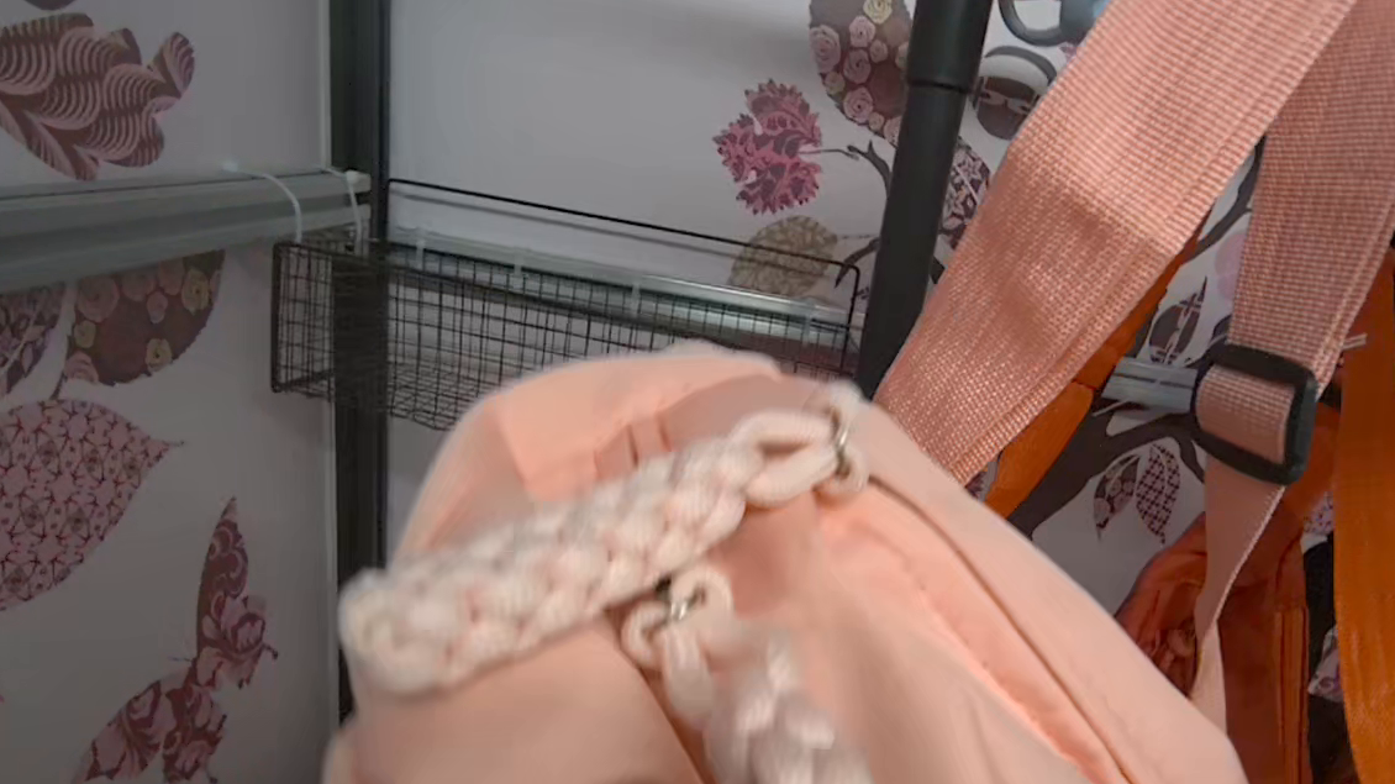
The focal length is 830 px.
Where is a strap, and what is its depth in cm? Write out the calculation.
Position in the image: (1215, 29)
Edge pixels: (1089, 44), (1245, 155)
Apparent span = √((1245 − 1089)² + (155 − 44)²) = 191 px
Actual span ≈ 4.1 cm
Depth = focal length × actual span ÷ apparent span = 830 × 4.1 ÷ 191 = 17.8 cm
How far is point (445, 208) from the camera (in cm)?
61.1
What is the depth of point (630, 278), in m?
0.635
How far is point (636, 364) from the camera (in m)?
0.131
